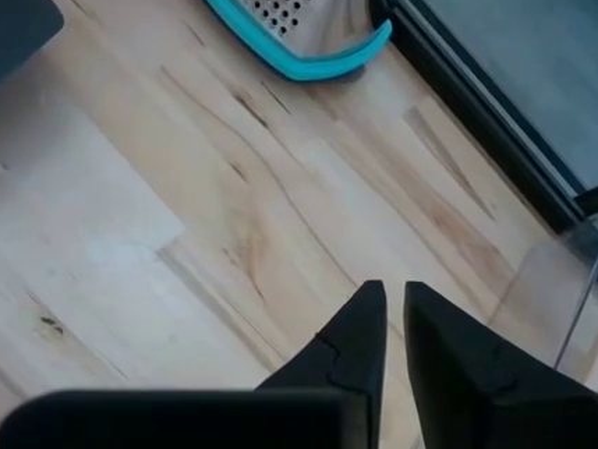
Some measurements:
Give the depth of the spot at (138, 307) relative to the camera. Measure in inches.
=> 8.8in
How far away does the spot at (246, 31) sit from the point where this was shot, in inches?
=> 10.9in
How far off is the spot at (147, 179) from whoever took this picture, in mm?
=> 247mm
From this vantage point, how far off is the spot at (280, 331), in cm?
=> 24.3cm
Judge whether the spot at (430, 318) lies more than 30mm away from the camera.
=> yes
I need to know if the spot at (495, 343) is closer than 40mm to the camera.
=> no
